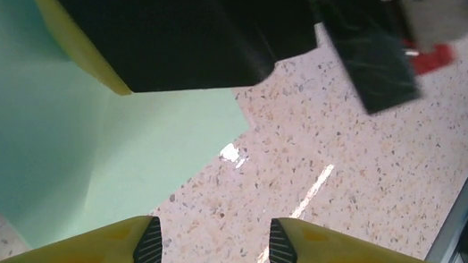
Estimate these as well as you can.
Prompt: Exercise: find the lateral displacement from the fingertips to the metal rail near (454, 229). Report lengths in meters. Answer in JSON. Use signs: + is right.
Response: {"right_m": 0.195}

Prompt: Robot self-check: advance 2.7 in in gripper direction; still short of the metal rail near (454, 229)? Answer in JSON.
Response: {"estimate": true}

